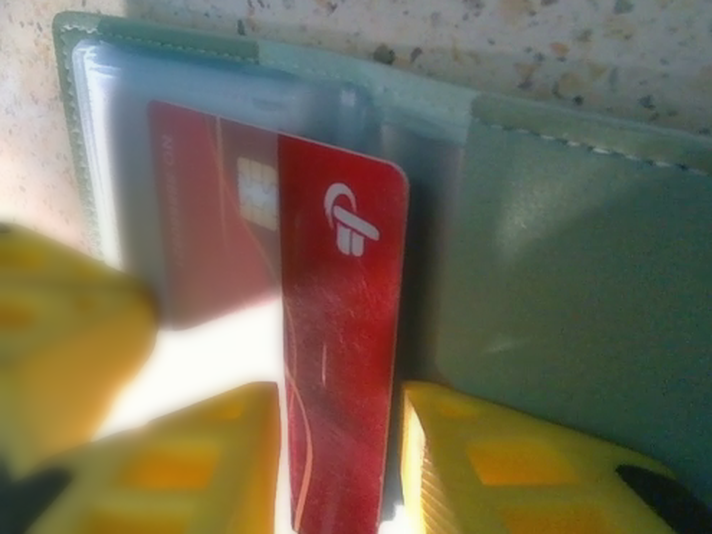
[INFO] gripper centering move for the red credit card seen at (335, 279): left: 1 mm / up: 25 mm
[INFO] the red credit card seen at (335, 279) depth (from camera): 83 mm
